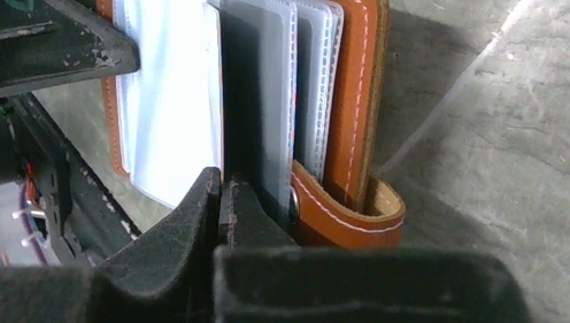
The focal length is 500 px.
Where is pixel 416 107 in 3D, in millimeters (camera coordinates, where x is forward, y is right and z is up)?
(124, 32, 13)

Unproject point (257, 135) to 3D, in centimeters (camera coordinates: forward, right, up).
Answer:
(13.8, -0.8, 0.7)

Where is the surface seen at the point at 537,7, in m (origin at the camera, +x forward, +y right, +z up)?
(0.098, 0.049, 0.030)

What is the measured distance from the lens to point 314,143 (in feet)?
0.403

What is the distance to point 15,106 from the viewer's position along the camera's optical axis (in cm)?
40.7

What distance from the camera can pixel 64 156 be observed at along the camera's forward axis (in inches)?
13.93

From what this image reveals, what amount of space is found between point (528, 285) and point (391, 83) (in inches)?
2.16

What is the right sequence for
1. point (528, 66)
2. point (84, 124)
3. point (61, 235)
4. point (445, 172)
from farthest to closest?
point (61, 235) > point (84, 124) > point (445, 172) > point (528, 66)

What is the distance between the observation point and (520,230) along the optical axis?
0.371 feet

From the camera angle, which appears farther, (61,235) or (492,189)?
(61,235)

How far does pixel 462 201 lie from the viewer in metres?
0.122

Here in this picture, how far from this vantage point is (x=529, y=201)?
0.110m

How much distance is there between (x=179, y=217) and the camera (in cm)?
10.4

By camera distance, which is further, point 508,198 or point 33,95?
point 33,95

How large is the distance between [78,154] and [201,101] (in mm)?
198

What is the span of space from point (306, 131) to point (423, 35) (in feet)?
0.117

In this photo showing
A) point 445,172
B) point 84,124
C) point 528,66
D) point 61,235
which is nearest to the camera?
point 528,66

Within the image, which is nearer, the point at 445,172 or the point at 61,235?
the point at 445,172

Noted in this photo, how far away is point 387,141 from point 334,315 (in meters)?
0.105

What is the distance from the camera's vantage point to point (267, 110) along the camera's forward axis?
132 mm

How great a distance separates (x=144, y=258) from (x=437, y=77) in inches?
3.03

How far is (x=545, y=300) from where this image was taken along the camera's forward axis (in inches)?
4.45

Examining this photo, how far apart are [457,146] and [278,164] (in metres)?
0.043
